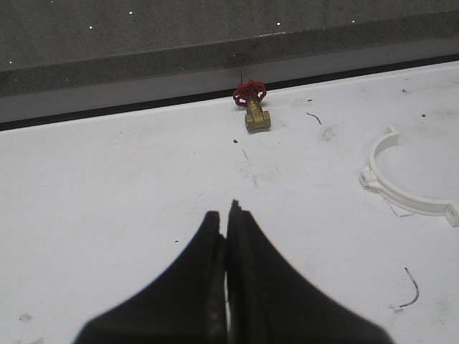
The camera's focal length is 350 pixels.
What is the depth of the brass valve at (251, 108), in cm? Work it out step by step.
Actual size ≈ 7.1 cm
Edge pixels: (247, 82), (255, 129)
Size in the image = √((255 - 247)² + (129 - 82)²) = 48 px
Depth = focal length × actual size / size in the image = 350 × 7.1 / 48 = 51.8 cm
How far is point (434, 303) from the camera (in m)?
0.31
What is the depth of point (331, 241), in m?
0.36
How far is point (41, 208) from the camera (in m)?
0.42
